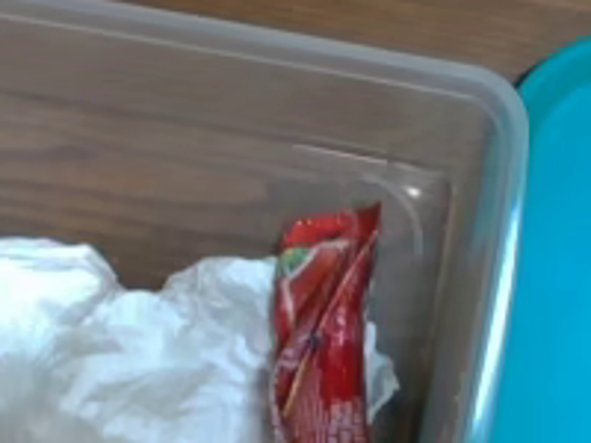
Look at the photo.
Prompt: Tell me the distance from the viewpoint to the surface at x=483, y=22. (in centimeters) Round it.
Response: It's roughly 39 centimeters from the lens.

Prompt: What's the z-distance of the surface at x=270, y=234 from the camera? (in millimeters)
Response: 387 millimeters from the camera.

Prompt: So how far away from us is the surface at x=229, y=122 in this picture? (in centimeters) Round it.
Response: Somewhere near 38 centimeters.

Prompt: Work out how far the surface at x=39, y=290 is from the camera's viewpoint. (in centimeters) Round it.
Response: 38 centimeters, roughly.

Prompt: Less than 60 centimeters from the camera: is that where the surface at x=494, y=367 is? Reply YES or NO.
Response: YES

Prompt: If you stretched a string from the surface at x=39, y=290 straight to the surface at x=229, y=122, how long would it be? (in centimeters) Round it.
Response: The distance is about 10 centimeters.

